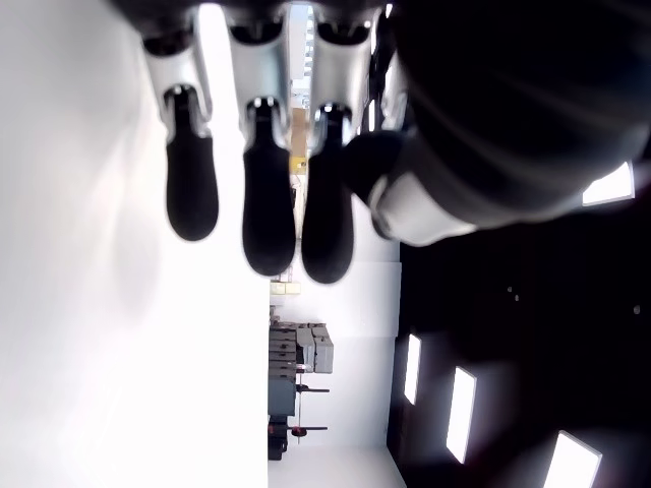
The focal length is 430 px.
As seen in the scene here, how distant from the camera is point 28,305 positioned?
0.07 m

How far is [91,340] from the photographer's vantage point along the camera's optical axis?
0.320 feet

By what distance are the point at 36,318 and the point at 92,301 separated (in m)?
0.03

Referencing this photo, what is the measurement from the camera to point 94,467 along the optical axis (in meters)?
0.09

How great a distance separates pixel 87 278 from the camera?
97 mm

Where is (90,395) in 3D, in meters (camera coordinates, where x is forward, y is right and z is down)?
(0.094, -0.063, 0.040)

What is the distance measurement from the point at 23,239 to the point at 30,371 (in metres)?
0.03

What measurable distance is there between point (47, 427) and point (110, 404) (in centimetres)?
3.7

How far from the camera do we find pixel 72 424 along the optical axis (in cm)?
8.2

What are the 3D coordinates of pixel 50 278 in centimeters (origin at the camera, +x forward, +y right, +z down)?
(7.8, -6.0, 0.7)

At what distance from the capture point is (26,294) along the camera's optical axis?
0.225 feet

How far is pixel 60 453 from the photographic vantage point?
0.241ft

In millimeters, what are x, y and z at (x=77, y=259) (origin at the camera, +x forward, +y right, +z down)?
(91, -60, 3)

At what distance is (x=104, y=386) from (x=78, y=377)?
0.02 metres

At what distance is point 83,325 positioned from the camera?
0.09 metres

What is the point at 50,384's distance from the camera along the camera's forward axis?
7.5 centimetres

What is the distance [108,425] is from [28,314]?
0.05 m
